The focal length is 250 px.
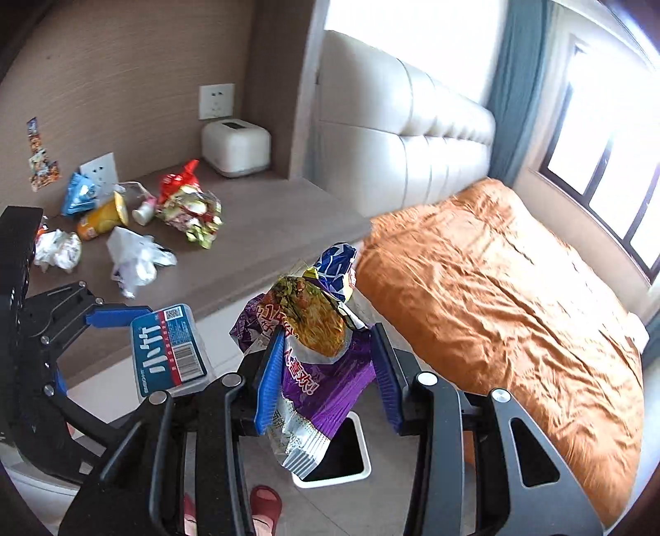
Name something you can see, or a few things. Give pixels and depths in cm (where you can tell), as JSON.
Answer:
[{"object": "white plastic bag", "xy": [136, 256], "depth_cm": 20.5}, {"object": "orange bed", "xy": [495, 288], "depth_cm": 76.9}, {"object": "white trash bin", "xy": [363, 453], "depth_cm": 54.7}, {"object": "white toaster", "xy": [234, 144], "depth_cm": 40.3}, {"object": "wooden desk", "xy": [268, 222], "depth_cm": 36.2}, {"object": "blue wrapper", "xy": [78, 198]}]

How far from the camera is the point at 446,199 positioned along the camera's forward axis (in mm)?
1191

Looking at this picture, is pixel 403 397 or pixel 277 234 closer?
pixel 403 397

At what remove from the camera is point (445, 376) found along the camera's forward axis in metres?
0.600

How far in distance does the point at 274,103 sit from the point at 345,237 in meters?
0.311

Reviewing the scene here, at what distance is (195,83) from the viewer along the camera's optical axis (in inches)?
14.93

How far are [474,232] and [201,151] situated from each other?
3.635 ft

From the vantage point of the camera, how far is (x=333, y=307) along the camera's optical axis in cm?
12.9

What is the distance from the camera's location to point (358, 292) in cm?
73.3

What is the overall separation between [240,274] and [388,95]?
627mm

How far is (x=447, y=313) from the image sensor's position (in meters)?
0.655

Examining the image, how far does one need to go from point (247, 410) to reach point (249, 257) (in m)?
0.256

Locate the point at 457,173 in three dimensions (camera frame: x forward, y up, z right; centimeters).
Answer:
(110.7, 49.5, 65.2)

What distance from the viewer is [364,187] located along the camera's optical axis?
69.9 centimetres

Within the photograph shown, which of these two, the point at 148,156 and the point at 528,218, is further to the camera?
the point at 528,218

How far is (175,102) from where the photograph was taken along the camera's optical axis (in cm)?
37.8

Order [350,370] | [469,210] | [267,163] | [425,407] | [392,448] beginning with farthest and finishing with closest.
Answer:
[469,210] → [392,448] → [267,163] → [350,370] → [425,407]

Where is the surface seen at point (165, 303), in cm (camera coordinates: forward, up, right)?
(23.2, -3.5, -17.7)
